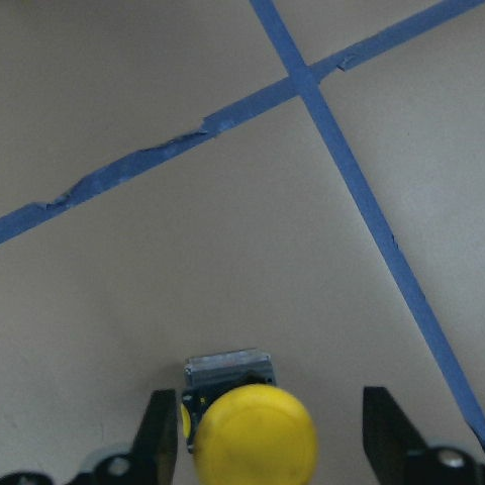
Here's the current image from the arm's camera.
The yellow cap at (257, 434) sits 2.4 centimeters from the gripper's fingertips.
